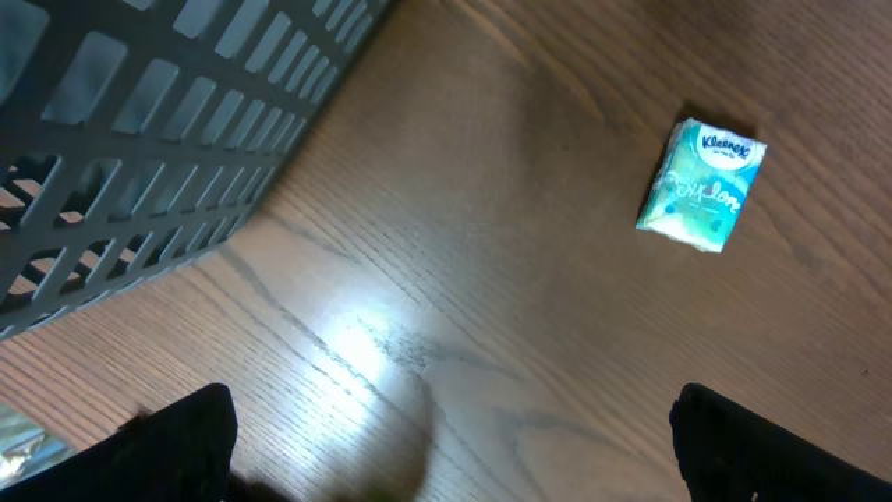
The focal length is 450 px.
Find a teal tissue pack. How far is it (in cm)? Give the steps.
Pixel: (714, 158)
Edge pixels: (680, 240), (723, 130)
Size in pixels = sqrt((723 - 680)**2 + (240 - 130)**2) = 118 px
Real size ~ 7.3 cm
Distance = focal length * real size / size in pixels = 450 * 7.3 / 118 = 27.8 cm
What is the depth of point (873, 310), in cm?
31.2
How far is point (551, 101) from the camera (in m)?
0.312
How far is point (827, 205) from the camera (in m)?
0.307
